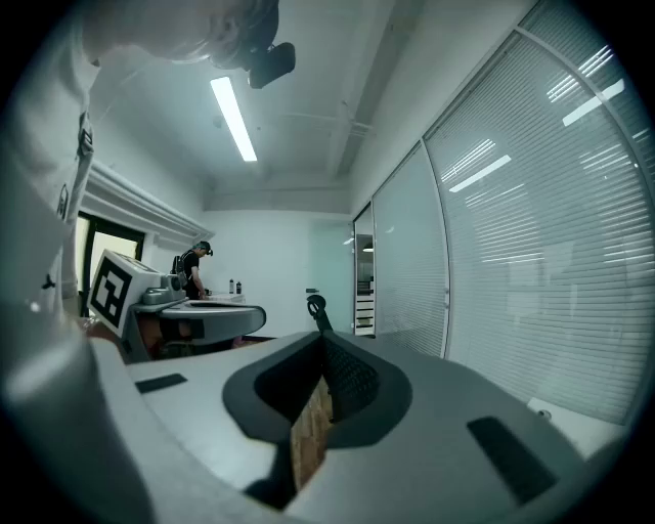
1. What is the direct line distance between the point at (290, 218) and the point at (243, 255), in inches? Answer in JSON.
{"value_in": 43.3}
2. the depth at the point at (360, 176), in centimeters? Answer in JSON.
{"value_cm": 242.9}
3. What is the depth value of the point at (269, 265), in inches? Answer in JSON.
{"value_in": 103.4}
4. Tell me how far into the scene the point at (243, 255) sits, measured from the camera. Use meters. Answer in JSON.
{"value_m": 2.586}
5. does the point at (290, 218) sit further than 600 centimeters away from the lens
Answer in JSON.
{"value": false}
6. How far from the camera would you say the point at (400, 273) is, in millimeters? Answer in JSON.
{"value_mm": 1399}
